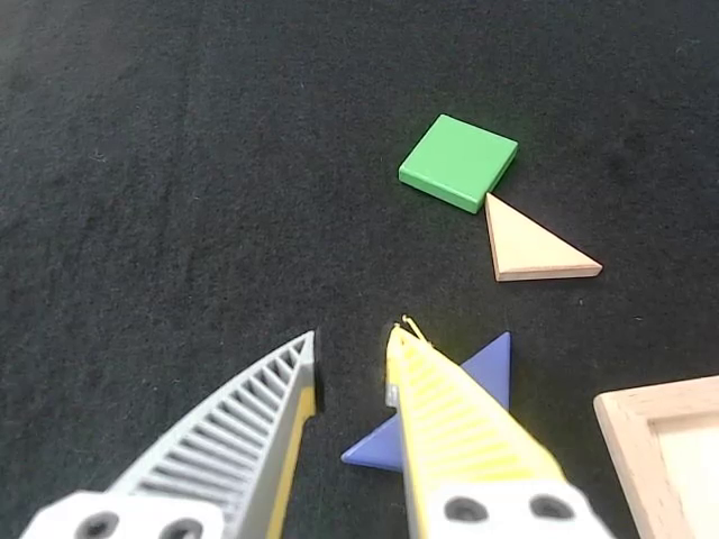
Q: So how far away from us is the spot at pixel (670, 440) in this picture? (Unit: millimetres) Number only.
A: 149
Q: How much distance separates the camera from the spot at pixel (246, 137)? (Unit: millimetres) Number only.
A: 231
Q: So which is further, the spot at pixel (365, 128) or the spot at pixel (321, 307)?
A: spot at pixel (365, 128)
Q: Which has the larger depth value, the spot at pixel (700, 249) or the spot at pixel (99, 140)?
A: spot at pixel (99, 140)
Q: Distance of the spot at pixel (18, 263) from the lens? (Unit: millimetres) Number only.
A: 209
